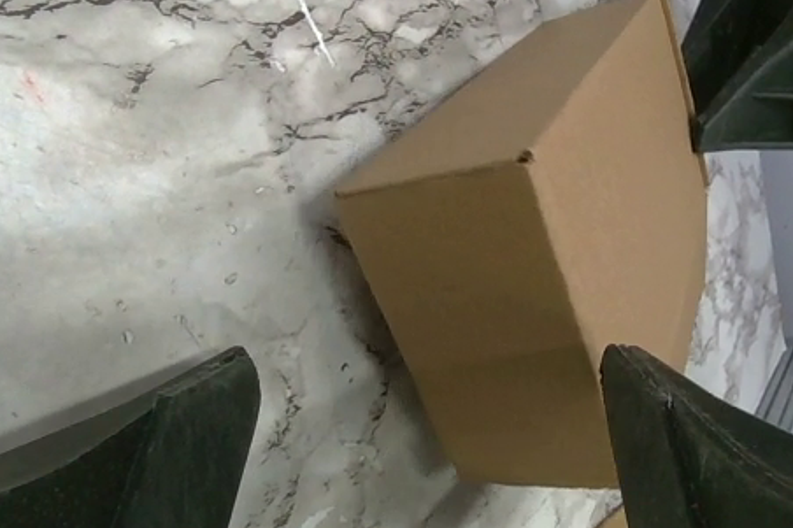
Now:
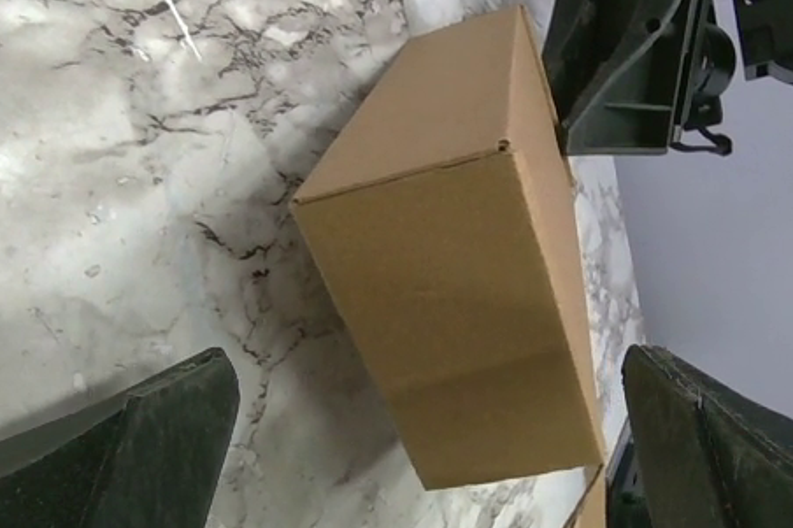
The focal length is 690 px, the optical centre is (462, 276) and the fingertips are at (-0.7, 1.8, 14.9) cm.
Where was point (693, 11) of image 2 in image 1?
out of view
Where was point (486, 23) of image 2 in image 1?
[612, 9]
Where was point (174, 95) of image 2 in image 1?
[308, 103]
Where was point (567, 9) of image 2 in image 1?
out of view
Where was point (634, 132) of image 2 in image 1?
[785, 124]
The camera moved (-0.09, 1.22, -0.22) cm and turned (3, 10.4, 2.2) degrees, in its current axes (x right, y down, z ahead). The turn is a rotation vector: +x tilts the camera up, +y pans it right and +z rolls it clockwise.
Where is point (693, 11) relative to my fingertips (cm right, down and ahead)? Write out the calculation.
In image 1: out of view, so can't triangulate
Depth: about 32.9 cm
Right of the camera = (x - centre x) * depth / focal length = (693 - 462) * 32.9 / 690 = 11.0 cm
Down from the camera = (y - centre y) * depth / focal length = (11 - 276) * 32.9 / 690 = -12.6 cm
Offset = (right, down, depth) - fingertips = (11.0, -12.6, 32.9) - (-0.7, 1.8, 14.9) = (11.7, -14.4, 18.0) cm
If I closed now, would that point be between the fingertips? no
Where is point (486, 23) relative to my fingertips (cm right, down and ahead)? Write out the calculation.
In image 1: (612, 9)
Lens distortion: small
With the camera's turn undone = (612, 9) rotated by (-3, -10.4, -2.2) degrees = (474, 52)
Disparity in y = 52 - 23 = 29 px
Pixels from centre = 52 - 276 = -224 px
Depth = (focal length * move down - pixels from centre * move ahead) / disparity = (690 * 1.22 - (-224) * (-0.22)) / 29 = (841.8 - 49.28) / 29 = 792.52 / 29 = 27.3 cm
Right of the camera = (x - centre x) * depth / focal length = (486 - 462) * 27.3 / 690 = 0.9 cm
Down from the camera = (y - centre y) * depth / focal length = (23 - 276) * 27.3 / 690 = -10.0 cm
Offset = (right, down, depth) - fingertips = (0.9, -10.0, 27.3) - (-0.7, 1.8, 14.9) = (1.6, -11.8, 12.4) cm
If I closed now, would that point be between the fingertips? no
